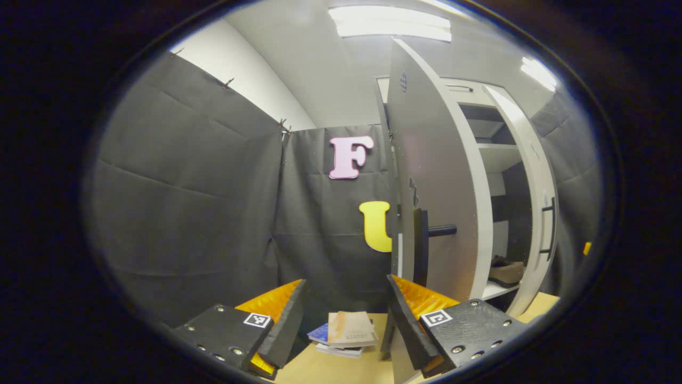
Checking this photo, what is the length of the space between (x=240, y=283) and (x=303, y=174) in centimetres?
77.5

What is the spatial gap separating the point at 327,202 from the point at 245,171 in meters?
0.49

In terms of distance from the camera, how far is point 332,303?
2.668 ft

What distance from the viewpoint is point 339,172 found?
0.97m

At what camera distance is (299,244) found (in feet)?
2.97

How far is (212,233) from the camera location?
0.55 meters

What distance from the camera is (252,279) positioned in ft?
2.22

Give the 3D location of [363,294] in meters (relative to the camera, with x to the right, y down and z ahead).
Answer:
(0.126, 0.645, 0.808)

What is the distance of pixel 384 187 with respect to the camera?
3.021 feet

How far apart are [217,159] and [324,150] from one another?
24.52 inches

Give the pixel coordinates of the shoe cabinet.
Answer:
(480, 155)

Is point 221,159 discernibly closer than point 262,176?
Yes

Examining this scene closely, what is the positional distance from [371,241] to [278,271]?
593 mm

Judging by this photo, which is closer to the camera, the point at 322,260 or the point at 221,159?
the point at 221,159

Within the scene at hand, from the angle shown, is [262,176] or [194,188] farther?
[262,176]

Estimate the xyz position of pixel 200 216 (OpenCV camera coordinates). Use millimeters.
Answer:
(-559, 101, 504)

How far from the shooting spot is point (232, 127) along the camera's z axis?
0.69 m

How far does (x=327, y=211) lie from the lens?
928mm
